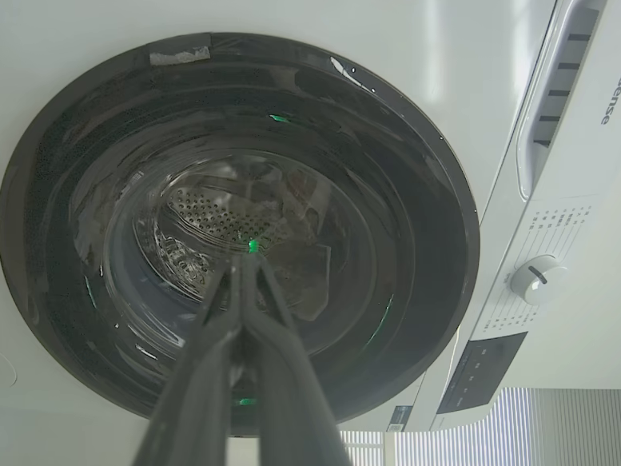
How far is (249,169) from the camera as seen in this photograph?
1.335 feet

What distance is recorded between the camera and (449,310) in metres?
0.445

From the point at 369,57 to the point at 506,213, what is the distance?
0.778 feet

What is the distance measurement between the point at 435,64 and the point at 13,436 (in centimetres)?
81.9

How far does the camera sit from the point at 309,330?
0.515 meters

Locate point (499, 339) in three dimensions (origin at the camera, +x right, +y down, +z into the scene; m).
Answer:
(0.260, 0.148, 0.579)

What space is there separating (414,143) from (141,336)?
1.247ft

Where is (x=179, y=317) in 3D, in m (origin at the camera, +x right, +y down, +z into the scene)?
(-0.175, 0.114, 0.509)

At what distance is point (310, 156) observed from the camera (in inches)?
14.09

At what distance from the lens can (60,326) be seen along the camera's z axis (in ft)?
1.361

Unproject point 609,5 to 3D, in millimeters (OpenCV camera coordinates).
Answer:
(245, -187, 349)

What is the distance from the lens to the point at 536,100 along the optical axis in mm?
387

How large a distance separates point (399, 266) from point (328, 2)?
0.835 feet

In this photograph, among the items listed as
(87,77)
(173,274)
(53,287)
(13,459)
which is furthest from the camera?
(13,459)

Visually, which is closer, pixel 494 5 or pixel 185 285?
pixel 494 5

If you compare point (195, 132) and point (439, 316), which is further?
point (439, 316)

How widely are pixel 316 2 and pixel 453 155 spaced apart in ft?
0.566

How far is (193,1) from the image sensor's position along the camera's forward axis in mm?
307

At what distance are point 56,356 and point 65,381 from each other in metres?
0.111

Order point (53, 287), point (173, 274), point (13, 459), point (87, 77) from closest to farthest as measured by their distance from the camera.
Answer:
point (87, 77)
point (53, 287)
point (173, 274)
point (13, 459)

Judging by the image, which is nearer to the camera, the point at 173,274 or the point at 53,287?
the point at 53,287

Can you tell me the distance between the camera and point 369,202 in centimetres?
38.5

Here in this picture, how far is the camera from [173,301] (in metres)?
0.505
